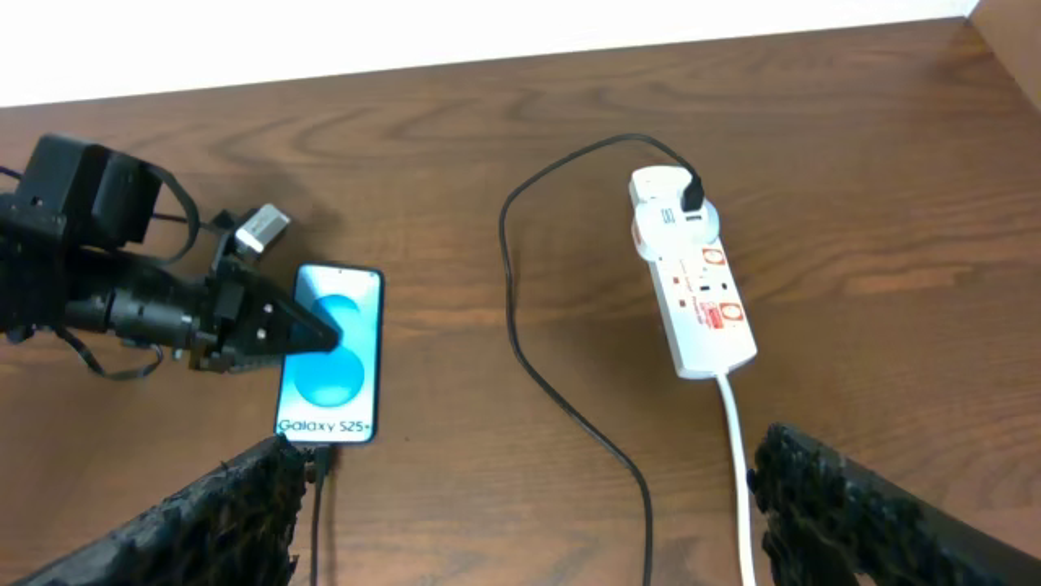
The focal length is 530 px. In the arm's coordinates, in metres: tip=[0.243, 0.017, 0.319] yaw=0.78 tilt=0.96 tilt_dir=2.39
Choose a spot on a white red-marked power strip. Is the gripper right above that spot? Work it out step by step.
White red-marked power strip: pixel (700, 293)
Spot straight below the gripper: (541, 570)
Offset right in the picture ≈ 0.136 m
Offset up in the picture ≈ 0.203 m
Picture right, in the arm's axes = (cos(yaw), sin(yaw)) = (cos(0.78), sin(0.78)) = (0.711, 0.703)
Picture up, in the arm's axes = (-sin(yaw), cos(yaw)) = (-0.703, 0.711)
Move = offset right × picture right + offset up × picture up = 0.136 × (0.711, 0.703) + 0.203 × (-0.703, 0.711) = (-0.046, 0.240) m
New position = tip + move = (0.243, 0.017) + (-0.046, 0.240) = (0.197, 0.257) m
Length of the move = √((-0.046)² + 0.240²) = 0.244 m
Lined up (within 0.02 m)? 0.244 ≥ 0.02, so no
